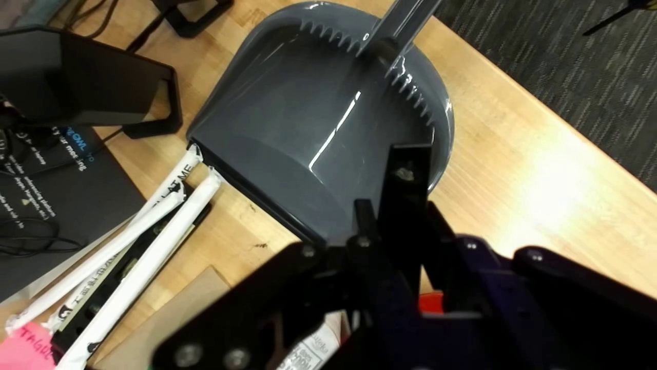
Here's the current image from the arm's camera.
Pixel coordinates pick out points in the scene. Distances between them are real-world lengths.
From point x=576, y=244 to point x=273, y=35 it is 36 cm.
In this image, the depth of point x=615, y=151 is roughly 133 cm.
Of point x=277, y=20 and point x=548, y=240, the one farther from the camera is point x=548, y=240.
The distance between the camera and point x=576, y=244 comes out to 37 cm.
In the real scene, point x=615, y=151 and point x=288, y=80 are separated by 142 cm, point to point.
